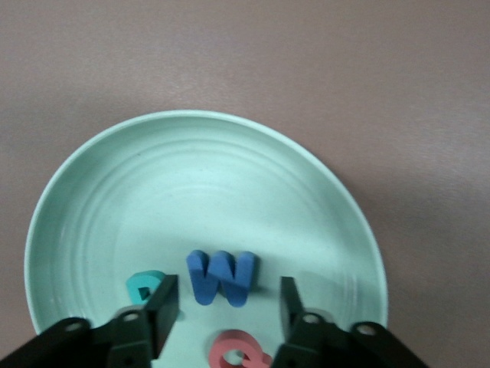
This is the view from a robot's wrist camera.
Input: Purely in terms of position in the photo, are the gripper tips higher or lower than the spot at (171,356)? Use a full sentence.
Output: The gripper tips are higher in the photo.
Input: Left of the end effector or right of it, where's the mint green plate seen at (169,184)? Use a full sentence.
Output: For alignment with the mint green plate seen at (169,184), the direction of travel is left.
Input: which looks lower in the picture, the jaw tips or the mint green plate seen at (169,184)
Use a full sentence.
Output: The jaw tips are lower in the picture.
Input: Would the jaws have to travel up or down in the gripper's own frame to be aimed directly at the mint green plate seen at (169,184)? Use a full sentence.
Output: For pointing at the mint green plate seen at (169,184), the required vertical shift in the gripper's frame is up.
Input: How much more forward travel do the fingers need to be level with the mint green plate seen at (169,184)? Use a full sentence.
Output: The forward distance from the fingertips along the tool axis to the mint green plate seen at (169,184) is 1.6cm.
